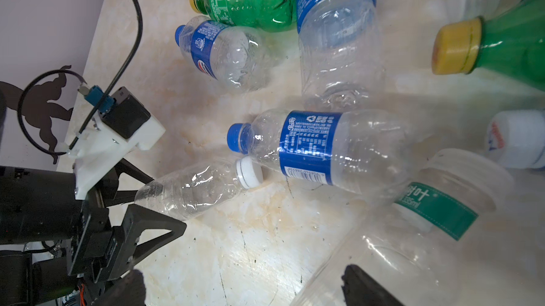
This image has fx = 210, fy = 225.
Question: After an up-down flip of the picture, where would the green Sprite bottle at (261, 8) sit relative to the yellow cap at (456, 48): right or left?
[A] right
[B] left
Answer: B

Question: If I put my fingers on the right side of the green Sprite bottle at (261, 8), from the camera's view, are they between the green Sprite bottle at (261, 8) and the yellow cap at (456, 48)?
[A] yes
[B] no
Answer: A

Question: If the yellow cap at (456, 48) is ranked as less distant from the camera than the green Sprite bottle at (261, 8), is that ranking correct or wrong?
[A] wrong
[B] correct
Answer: B

